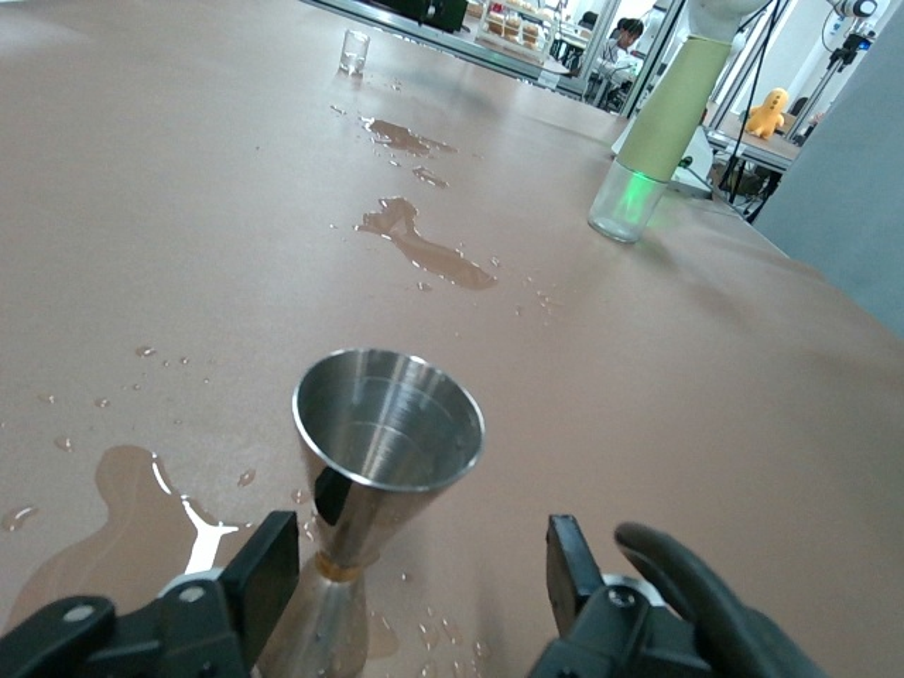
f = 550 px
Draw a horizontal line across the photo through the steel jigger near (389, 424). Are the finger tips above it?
no
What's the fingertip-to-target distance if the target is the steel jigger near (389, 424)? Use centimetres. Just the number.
4.1
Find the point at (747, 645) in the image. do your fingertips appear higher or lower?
higher
